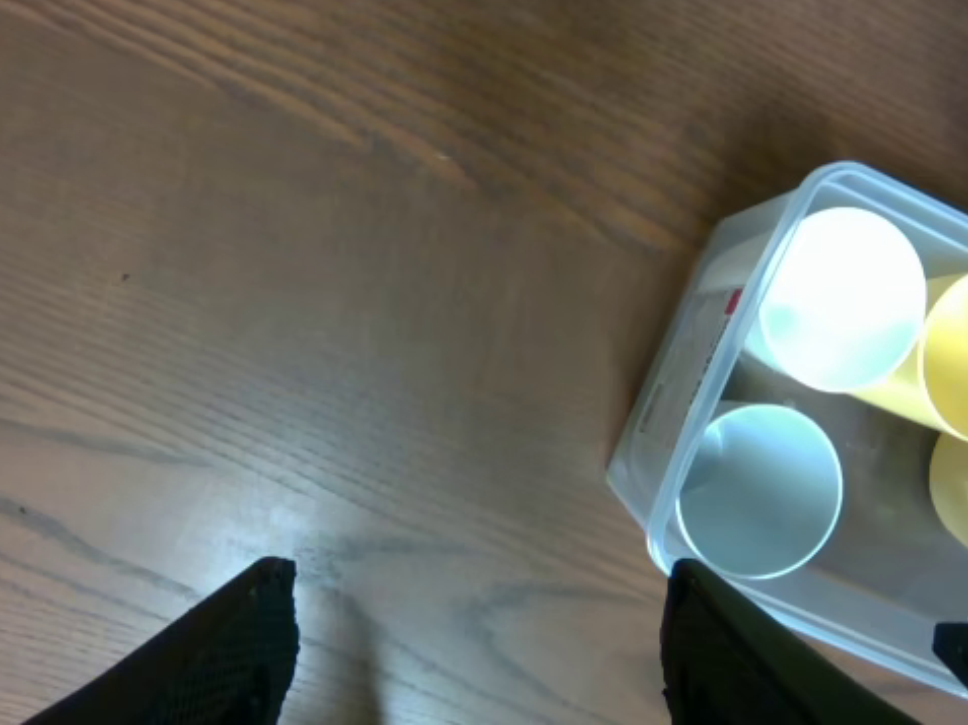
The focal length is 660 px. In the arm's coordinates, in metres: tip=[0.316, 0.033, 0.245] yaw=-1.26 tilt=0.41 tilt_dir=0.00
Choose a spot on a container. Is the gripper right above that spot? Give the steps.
Container: at (895, 579)
Spot straight below the gripper: (403, 390)
Offset right in the image ≈ 0.295 m
Offset up in the image ≈ -0.115 m
Image right, in the arm's axes = (cos(yaw), sin(yaw)) = (cos(-1.26), sin(-1.26)) = (0.306, -0.952)
Image up, in the arm's axes = (-sin(yaw), cos(yaw)) = (0.952, 0.306)
Move = offset right · image right + offset up · image up = 0.295 · (0.306, -0.952) + (-0.115) · (0.952, 0.306) = (-0.019, -0.316) m
Target = tip + move = (0.316, 0.033) + (-0.019, -0.316) = (0.297, -0.283) m
Length of the move = √((-0.019)² + (-0.316)²) = 0.317 m
Lined up (within 0.02 m)? 0.317 ≥ 0.02, so no
